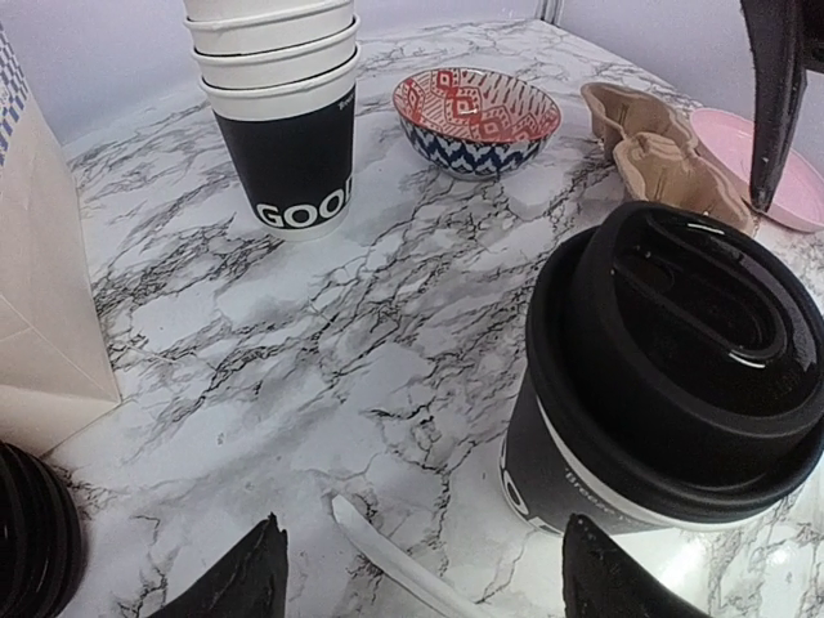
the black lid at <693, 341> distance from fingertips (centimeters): 7.5
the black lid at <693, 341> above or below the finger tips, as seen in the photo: above
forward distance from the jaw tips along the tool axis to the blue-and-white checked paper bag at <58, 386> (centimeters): 6.5
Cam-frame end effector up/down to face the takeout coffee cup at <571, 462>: up
